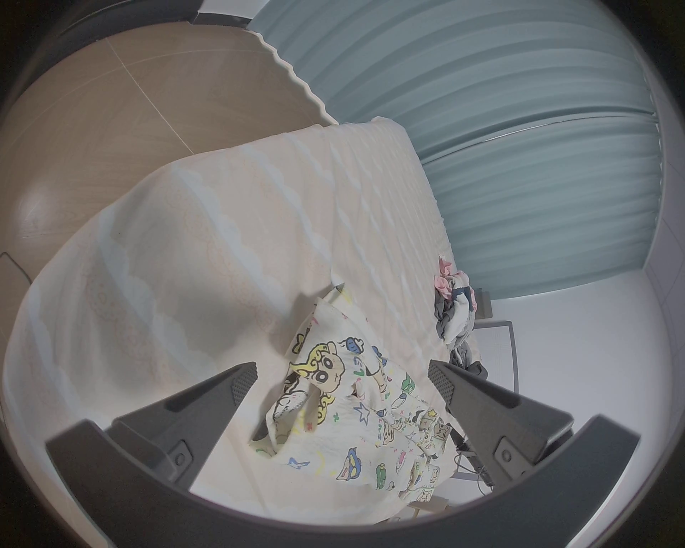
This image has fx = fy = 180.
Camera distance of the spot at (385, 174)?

41.9 cm from the camera.

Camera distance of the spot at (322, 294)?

19.0 cm from the camera.

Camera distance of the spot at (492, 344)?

143.7 cm from the camera.

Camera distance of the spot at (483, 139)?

80.5 cm from the camera.

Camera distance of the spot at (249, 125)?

61.5 cm from the camera.

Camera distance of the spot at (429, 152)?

103.3 cm from the camera.

